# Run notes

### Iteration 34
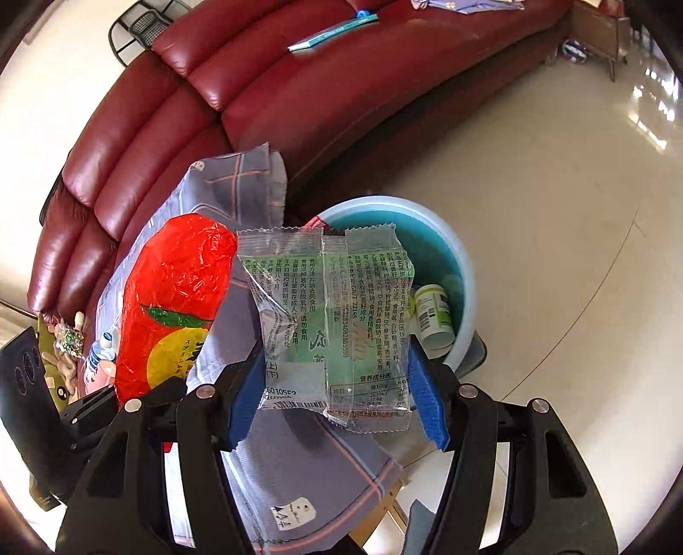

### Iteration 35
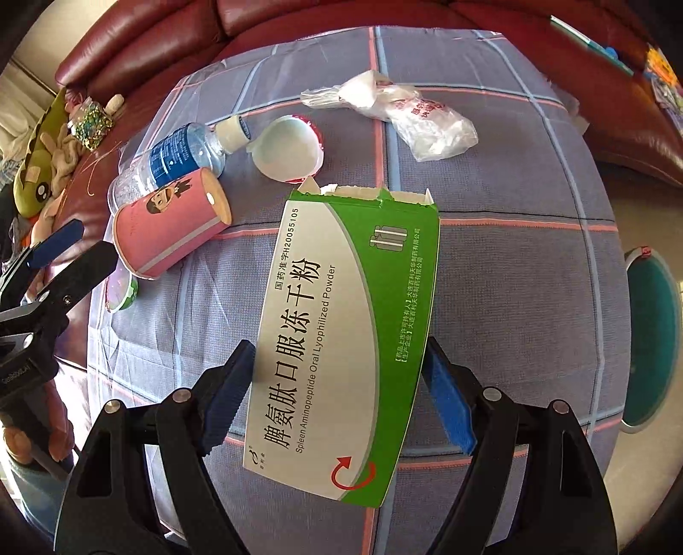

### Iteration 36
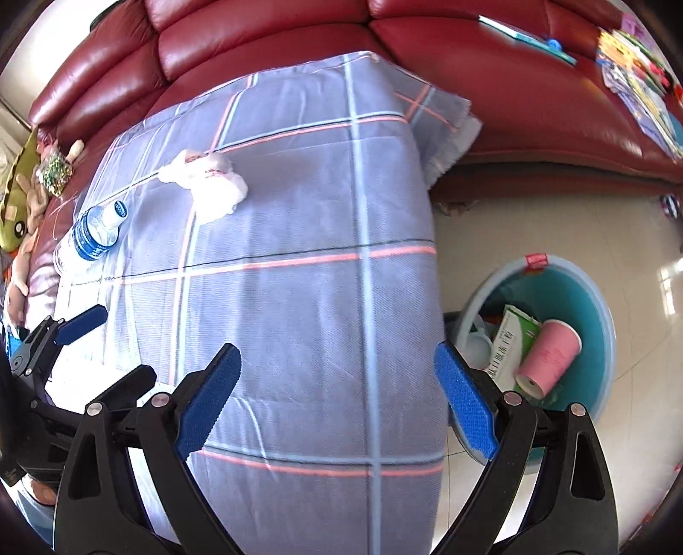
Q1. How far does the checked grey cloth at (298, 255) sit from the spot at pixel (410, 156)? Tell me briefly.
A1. Roughly 13.4 cm.

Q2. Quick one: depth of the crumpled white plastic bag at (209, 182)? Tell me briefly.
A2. Roughly 20.2 cm from the viewpoint.

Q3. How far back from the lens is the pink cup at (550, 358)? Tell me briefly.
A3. Close to 22.3 cm.

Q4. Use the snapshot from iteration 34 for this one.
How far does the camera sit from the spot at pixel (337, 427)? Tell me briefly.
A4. 29.7 cm, roughly.

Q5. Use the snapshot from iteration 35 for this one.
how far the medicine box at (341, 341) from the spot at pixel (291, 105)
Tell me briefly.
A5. Approximately 24.1 cm.

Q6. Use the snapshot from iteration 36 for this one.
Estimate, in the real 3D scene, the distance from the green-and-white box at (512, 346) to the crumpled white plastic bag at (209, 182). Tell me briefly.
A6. Around 40.0 cm, point to point.

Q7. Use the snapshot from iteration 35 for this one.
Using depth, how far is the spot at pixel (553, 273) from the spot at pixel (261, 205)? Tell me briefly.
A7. Estimated: 22.7 cm.

